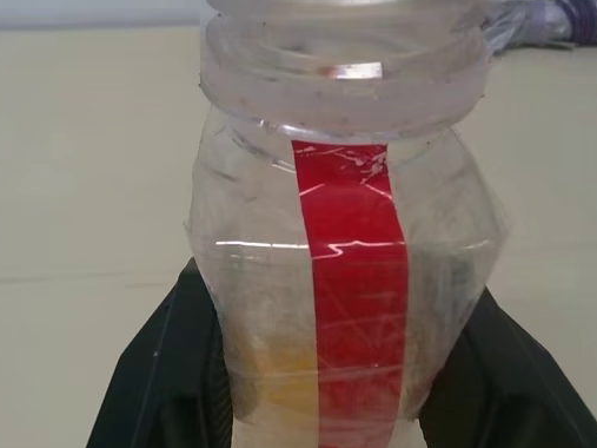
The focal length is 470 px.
What depth does the camera see the bottle @ (352,228) at?
Answer: 62 mm
From the camera, how far is the surface at (495,324)?
Answer: 65 mm
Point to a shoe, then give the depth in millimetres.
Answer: I can't see the shoe here.
